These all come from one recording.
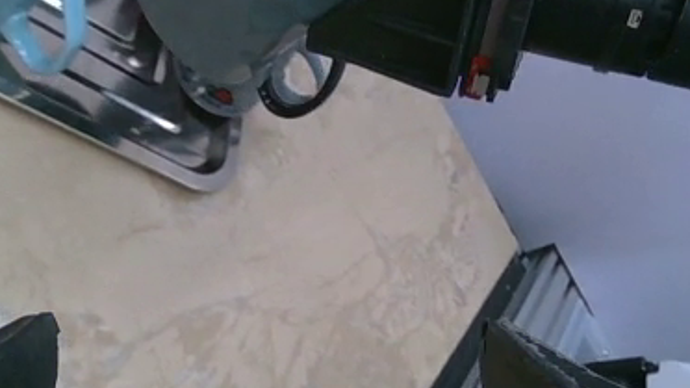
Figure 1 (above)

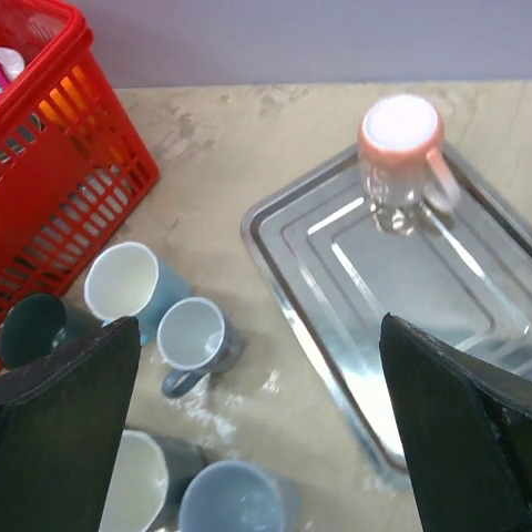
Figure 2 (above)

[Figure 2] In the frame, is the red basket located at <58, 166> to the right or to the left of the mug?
Left
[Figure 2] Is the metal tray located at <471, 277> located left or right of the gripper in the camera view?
Right
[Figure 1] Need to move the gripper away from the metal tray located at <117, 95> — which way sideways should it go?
Right
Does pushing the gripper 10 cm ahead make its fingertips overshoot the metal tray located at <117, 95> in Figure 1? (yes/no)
No
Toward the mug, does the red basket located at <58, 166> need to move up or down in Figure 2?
Down
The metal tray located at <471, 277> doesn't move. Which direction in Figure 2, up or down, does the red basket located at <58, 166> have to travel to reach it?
Down
